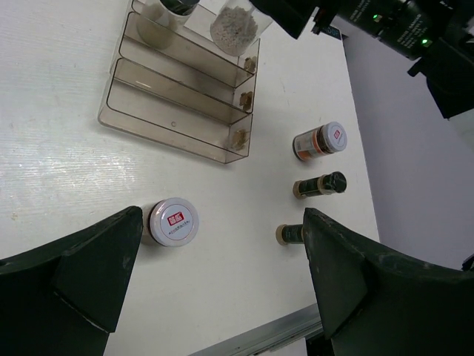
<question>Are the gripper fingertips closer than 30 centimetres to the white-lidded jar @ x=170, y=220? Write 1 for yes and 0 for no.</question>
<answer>1</answer>
